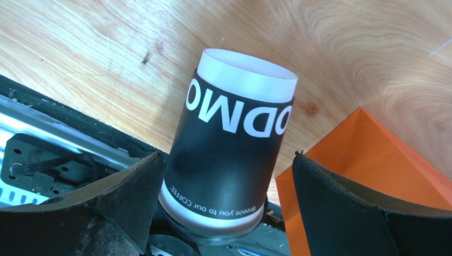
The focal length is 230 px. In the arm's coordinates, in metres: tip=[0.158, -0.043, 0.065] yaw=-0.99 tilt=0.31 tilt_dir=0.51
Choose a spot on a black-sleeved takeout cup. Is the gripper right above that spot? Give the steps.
Black-sleeved takeout cup: pixel (234, 133)
Where the gripper would land: (227, 157)
Gap right in the image ≈ 0.004 m
Gap up in the image ≈ 0.026 m
Image right, in the arm's axes = (cos(yaw), sin(yaw)) = (cos(-0.99), sin(-0.99)) = (0.549, -0.836)
Image up, in the arm's axes = (-sin(yaw), cos(yaw)) = (0.836, 0.549)
Move = gap right × image right + gap up × image up = 0.004 × (0.549, -0.836) + 0.026 × (0.836, 0.549) = (0.024, 0.011) m
Goal = tip + move = (0.158, -0.043) + (0.024, 0.011) = (0.182, -0.032) m
Distance to move = √(0.024² + 0.011²) = 0.026 m
Lined up (within 0.02 m)? 0.026 ≥ 0.02, so no
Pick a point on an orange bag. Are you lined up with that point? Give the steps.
Orange bag: pixel (368, 160)
Where the gripper would land: (227, 157)
Gap right in the image ≈ 0.103 m
Gap up in the image ≈ -0.011 m
Image right, in the arm's axes = (cos(yaw), sin(yaw)) = (cos(-0.99), sin(-0.99)) = (0.549, -0.836)
Image up, in the arm's axes = (-sin(yaw), cos(yaw)) = (0.836, 0.549)
Move = gap right × image right + gap up × image up = 0.103 × (0.549, -0.836) + (-0.011) × (0.836, 0.549) = (0.047, -0.092) m
Goal = tip + move = (0.158, -0.043) + (0.047, -0.092) = (0.205, -0.135) m
Distance to move = √(0.047² + (-0.092)²) = 0.103 m
Lined up (within 0.02 m)? 0.103 ≥ 0.02, so no
